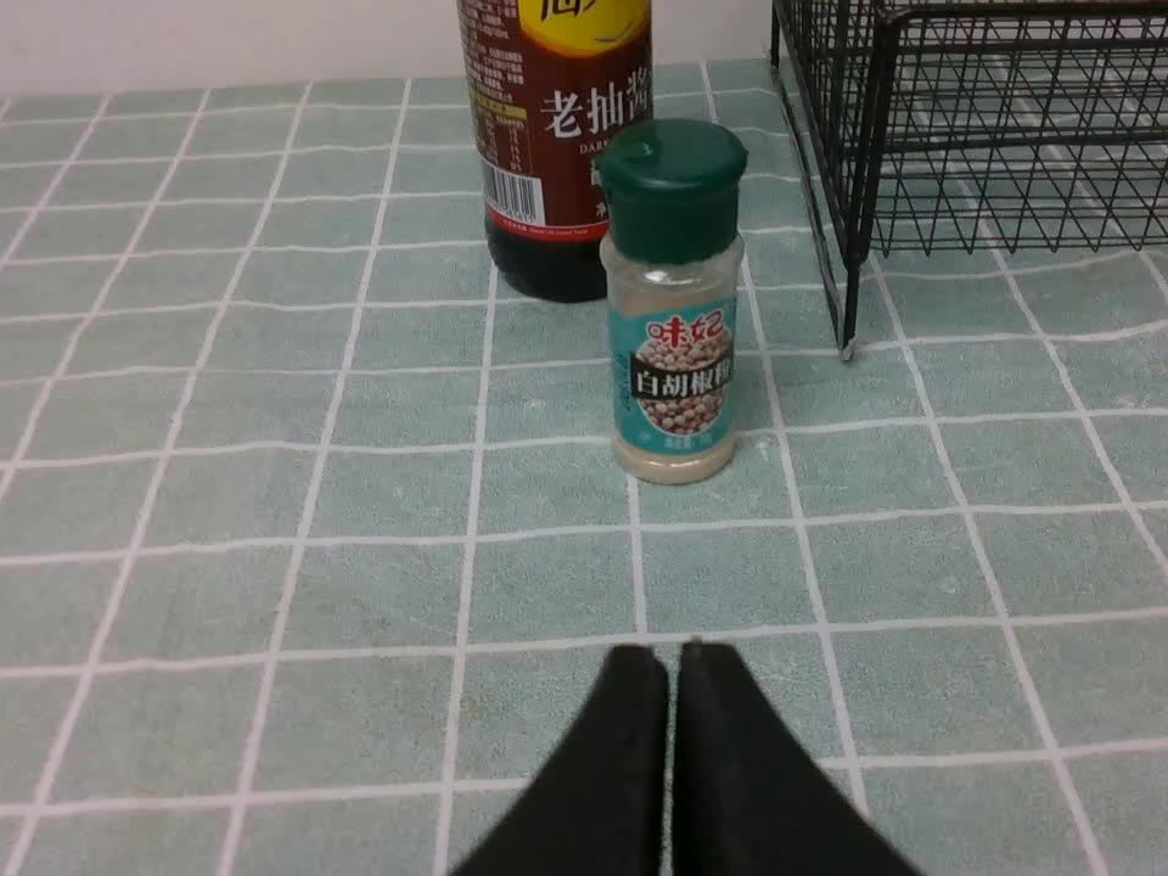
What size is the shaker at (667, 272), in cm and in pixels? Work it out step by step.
Real size: about 10.3 cm
Endpoints: (659, 481), (673, 118)
Size in the image = sqrt((673 - 659)^2 + (481 - 118)^2) = 363 px
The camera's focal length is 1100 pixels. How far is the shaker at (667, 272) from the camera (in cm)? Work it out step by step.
Distance from the camera = focal length * real size / size in the image = 1100 * 10.3 / 363 = 31.2 cm
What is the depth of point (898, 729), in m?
0.262
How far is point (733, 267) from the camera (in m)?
0.289
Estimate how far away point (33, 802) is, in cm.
24.9
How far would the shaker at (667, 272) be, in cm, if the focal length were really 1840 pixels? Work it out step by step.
Distance from the camera = focal length * real size / size in the image = 1840 * 10.3 / 363 = 52.2 cm
